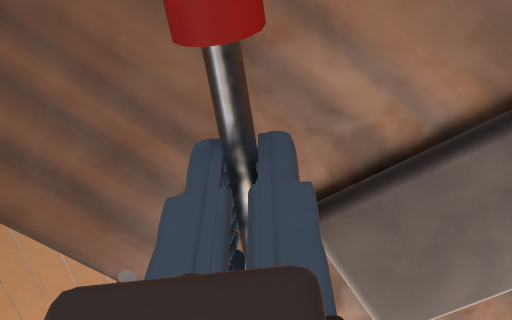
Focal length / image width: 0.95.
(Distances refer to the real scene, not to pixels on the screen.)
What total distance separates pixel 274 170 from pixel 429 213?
0.627 feet

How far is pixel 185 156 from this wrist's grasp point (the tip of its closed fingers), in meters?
0.137

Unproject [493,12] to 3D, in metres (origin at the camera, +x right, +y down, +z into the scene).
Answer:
(0.119, -0.074, 0.245)

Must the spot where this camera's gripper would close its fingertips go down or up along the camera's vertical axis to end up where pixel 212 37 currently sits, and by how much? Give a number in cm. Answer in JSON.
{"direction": "up", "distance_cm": 3.2}

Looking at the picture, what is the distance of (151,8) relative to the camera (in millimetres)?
244

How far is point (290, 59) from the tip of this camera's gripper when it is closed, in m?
0.117

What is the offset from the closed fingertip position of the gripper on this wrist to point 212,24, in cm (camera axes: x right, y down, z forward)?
(-0.7, -3.4, -4.8)

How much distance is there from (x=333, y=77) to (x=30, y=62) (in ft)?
0.528

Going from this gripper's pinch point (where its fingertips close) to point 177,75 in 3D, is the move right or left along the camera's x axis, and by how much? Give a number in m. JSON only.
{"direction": "left", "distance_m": 0.039}

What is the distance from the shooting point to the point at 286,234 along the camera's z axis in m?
0.107

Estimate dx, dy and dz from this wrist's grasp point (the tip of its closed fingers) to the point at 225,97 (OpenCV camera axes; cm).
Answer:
(-0.5, -2.0, -3.1)

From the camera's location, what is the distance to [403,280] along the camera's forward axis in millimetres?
321

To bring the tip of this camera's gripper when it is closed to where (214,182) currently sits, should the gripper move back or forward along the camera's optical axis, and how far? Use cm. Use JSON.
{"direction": "back", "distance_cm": 2.8}

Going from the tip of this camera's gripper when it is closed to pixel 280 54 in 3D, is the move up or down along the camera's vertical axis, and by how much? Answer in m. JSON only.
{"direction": "up", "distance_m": 0.059}

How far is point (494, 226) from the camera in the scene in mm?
297

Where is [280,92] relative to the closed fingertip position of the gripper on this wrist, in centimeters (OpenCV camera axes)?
(1.6, -4.1, 11.0)

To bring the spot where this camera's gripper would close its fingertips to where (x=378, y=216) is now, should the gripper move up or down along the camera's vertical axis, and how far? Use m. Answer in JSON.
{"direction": "down", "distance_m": 0.030}

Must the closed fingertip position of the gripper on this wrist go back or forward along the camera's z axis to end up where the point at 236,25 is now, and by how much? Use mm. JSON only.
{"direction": "back", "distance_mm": 47}

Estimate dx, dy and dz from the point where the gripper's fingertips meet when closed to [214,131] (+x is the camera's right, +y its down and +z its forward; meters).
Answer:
(-0.021, -0.020, 0.122)

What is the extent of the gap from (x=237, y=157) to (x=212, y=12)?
0.141ft
